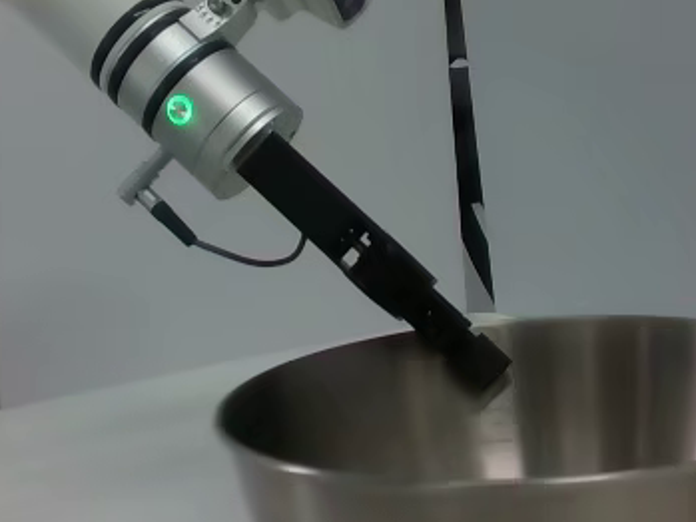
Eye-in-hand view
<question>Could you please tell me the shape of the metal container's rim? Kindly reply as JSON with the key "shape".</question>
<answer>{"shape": "round"}</answer>
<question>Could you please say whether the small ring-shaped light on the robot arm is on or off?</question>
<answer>It is on.</answer>
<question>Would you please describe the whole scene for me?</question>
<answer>A robot arm with a silver end and a slim black tool reaches down toward a large, shiny metal container. The container stands on a pale surface in front of a plain grey wall. A dark cable runs along the arm, and a dark strip hangs in the background.</answer>
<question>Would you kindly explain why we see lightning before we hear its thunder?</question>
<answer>Light travels much faster through air than sound does, so the flash reaches us first.</answer>
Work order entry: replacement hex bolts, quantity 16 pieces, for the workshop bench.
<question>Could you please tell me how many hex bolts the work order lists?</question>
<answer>16 pieces</answer>
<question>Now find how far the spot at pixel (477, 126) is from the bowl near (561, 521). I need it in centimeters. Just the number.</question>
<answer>70.7</answer>
